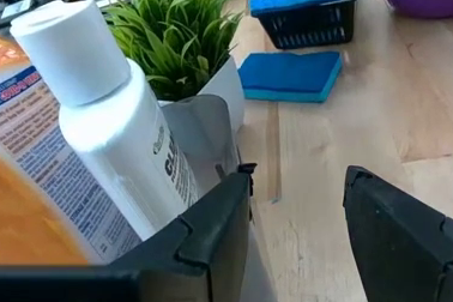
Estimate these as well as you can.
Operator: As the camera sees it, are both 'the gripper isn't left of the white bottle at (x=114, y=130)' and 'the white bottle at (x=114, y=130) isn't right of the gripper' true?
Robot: yes
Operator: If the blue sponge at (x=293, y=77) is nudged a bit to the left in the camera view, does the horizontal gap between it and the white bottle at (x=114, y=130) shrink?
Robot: yes
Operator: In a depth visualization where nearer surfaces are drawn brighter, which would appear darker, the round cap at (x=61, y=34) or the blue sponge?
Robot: the blue sponge
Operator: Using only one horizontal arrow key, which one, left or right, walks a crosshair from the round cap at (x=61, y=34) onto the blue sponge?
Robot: right
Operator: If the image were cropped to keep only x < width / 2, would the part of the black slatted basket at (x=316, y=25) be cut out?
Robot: yes
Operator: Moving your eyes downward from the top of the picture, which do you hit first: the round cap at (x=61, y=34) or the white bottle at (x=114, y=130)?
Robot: the round cap
